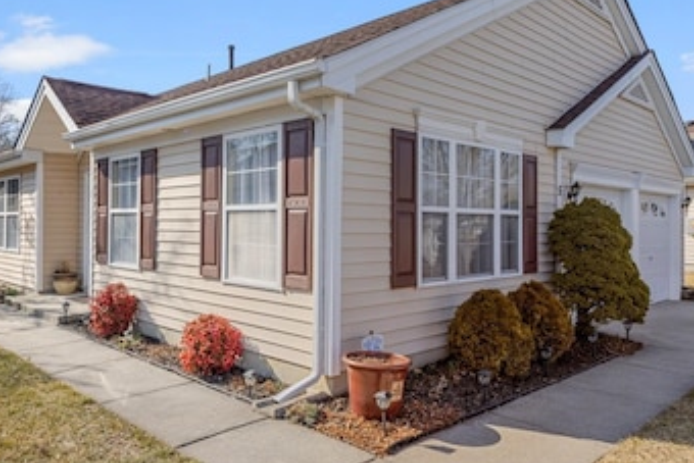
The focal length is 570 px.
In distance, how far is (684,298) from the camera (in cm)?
1300

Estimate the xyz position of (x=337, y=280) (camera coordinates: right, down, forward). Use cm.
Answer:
(-11, 47, 547)

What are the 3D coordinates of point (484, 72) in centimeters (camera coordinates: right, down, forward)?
(170, -200, 726)

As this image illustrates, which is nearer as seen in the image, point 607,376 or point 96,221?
point 607,376

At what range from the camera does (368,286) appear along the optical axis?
19.0 feet

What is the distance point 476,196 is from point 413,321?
1884 mm

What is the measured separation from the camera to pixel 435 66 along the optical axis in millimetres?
6532

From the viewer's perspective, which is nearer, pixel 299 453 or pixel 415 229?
pixel 299 453

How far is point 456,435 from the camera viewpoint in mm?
4919

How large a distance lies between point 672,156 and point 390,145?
9.12 metres

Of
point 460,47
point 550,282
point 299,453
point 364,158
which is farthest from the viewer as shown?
point 550,282

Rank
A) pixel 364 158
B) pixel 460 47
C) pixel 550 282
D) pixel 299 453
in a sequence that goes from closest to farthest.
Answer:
pixel 299 453
pixel 364 158
pixel 460 47
pixel 550 282

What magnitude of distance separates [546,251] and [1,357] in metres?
7.55

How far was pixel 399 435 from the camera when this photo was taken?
4.74 meters

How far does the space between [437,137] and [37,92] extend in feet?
28.5

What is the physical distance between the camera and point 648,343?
862 centimetres

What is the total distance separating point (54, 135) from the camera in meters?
11.2

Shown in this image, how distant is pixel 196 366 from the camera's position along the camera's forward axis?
246 inches

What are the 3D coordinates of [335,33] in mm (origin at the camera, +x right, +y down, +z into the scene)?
(-204, -3128, 8925)

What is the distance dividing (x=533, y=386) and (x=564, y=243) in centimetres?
255

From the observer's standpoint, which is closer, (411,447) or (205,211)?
(411,447)

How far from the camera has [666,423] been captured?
17.5 ft

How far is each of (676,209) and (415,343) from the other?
932cm
